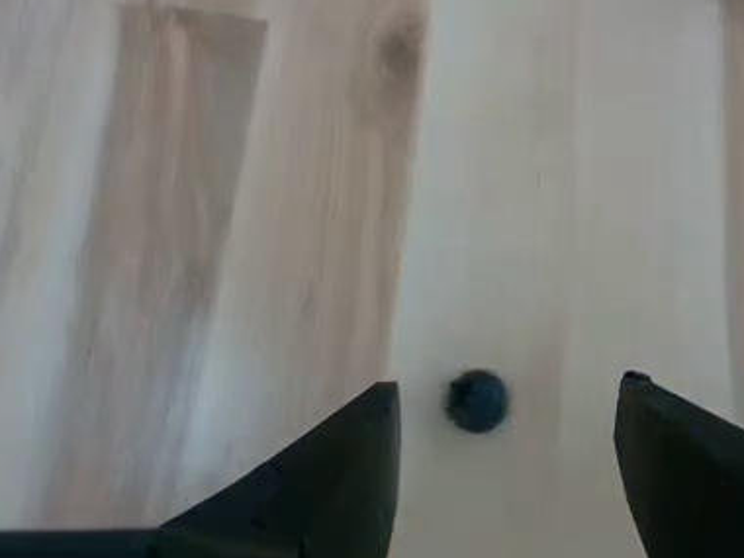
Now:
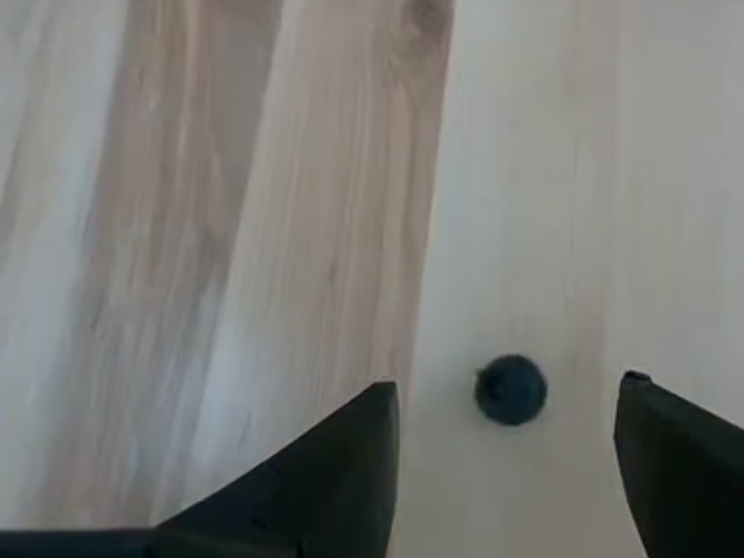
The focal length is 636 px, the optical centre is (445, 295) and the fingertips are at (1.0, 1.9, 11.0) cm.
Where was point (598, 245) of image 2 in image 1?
[558, 267]
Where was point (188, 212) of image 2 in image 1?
[175, 245]
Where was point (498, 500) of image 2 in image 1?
[468, 502]
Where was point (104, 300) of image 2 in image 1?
[97, 326]
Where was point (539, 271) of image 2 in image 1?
[504, 291]
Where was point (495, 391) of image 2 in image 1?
[465, 401]
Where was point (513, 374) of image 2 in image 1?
[480, 386]
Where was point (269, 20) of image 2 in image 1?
[251, 62]
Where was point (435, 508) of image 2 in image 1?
[410, 510]
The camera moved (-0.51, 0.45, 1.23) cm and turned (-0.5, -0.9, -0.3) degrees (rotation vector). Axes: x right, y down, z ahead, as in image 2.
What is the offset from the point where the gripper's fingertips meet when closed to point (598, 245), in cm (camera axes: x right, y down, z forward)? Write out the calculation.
In image 1: (558, 267)
Lens distortion: small
Without the rotation = (558, 267) rotated by (0.5, 0.9, 0.3) degrees = (569, 262)
Shift in x = 569 - 598 = -29 px
Pixels from centre = 569 - 445 = 124 px
Depth = (focal length × move right - pixels from centre × move ahead) / shift = (636 × (-0.51) - 124 × 1.23) / (-29) = (-324.36 - 152.52) / (-29) = -476.88 / (-29) = 16.4 cm
Right of the camera = (x - centre x) × depth / focal length = (598 - 445) × 16.4 / 636 = 3.9 cm
Down from the camera = (y - centre y) × depth / focal length = (245 - 295) × 16.4 / 636 = -1.3 cm
Offset = (right, down, depth) - fingertips = (3.9, -1.3, 16.4) - (1.0, 1.9, 11.0) = (2.9, -3.2, 5.4) cm
If I closed now, would that point be between the fingertips? no
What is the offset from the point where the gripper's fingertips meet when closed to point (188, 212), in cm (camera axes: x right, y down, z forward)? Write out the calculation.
In image 1: (175, 245)
Lens distortion: small
Without the rotation = (175, 245) rotated by (0.5, 0.9, 0.3) degrees = (187, 238)
Shift in y = 238 - 212 = 26 px
Pixels from centre = 238 - 295 = -57 px
Depth = (focal length × move down - pixels from centre × move ahead) / shift = (636 × 0.45 - (-57) × 1.23) / 26 = (286.2 - (-70.11)) / 26 = 356.31 / 26 = 13.7 cm
Right of the camera = (x - centre x) × depth / focal length = (188 - 445) × 13.7 / 636 = -5.5 cm
Down from the camera = (y - centre y) × depth / focal length = (212 - 295) × 13.7 / 636 = -1.8 cm
Offset = (right, down, depth) - fingertips = (-5.5, -1.8, 13.7) - (1.0, 1.9, 11.0) = (-6.5, -3.7, 2.7) cm
If I closed now, would that point be between the fingertips? no
